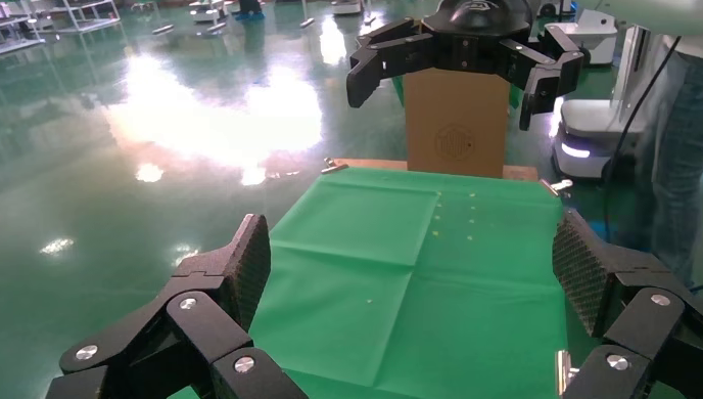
Tell me the distance between the camera and pixel [195, 180].
Answer:
about 2.55 metres
Depth-wise, pixel [128, 117] or pixel [385, 175]: which comes first?
Answer:
pixel [385, 175]
Find the real distance, not the image one, between pixel [594, 129] and pixel [128, 117].
Answer:
about 3.04 metres
